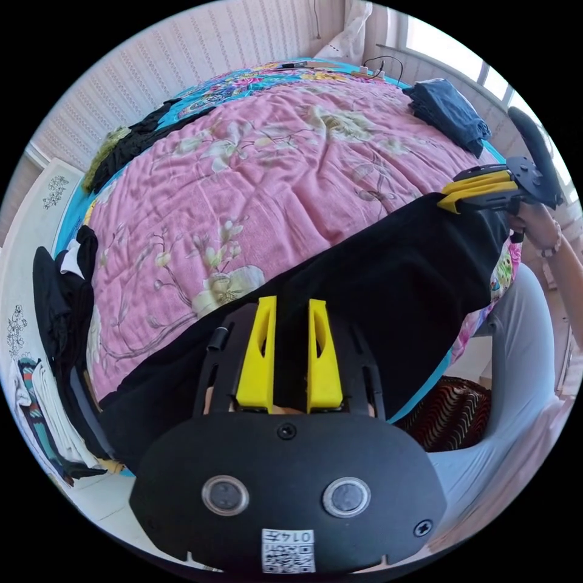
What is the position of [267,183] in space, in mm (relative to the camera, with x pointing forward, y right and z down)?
(254, -46, -195)

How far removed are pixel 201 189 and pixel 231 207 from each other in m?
0.100

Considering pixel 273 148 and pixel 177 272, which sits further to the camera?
pixel 273 148

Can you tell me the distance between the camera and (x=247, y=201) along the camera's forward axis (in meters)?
0.247

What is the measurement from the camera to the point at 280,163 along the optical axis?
10.54 inches

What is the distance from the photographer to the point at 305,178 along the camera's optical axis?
257mm

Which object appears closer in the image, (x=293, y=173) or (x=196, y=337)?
(x=196, y=337)

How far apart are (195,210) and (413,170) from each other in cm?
43.9

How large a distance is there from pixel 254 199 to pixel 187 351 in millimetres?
249

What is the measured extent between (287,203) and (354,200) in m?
0.108

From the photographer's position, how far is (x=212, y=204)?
256 millimetres

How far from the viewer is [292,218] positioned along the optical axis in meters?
0.236

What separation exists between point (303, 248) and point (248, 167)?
0.731ft

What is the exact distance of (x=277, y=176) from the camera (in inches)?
10.16

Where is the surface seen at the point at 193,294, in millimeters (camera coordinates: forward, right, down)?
(223, -146, -4)

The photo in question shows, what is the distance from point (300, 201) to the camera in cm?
24.4

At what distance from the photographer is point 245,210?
24.2 centimetres

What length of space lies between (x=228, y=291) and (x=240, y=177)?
0.228 metres

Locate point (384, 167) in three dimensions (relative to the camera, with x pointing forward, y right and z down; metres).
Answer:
(0.252, 0.178, -0.255)

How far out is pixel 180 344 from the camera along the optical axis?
20.3cm
